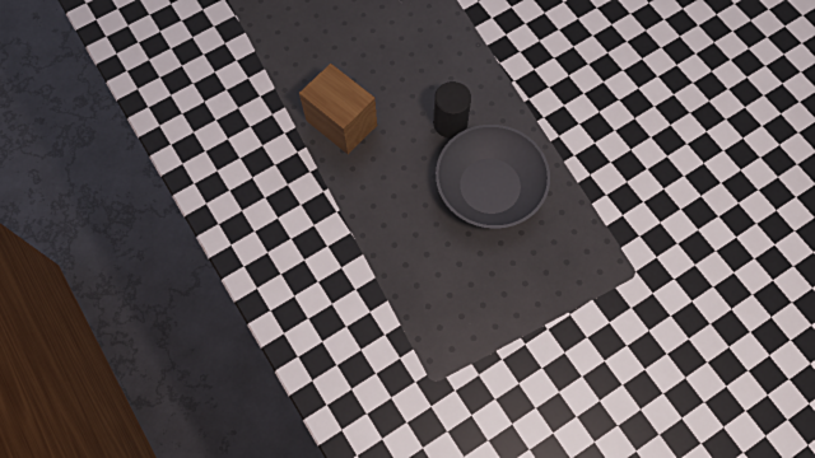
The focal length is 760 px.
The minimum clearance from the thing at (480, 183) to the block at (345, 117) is 0.08 meters.
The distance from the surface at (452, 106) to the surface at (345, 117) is 0.11 meters.
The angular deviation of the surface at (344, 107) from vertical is 90°.
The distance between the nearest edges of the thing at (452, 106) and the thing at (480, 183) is 0.01 meters.
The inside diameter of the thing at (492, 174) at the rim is 0.11 meters.
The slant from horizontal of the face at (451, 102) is 0°.
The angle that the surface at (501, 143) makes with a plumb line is 43°.
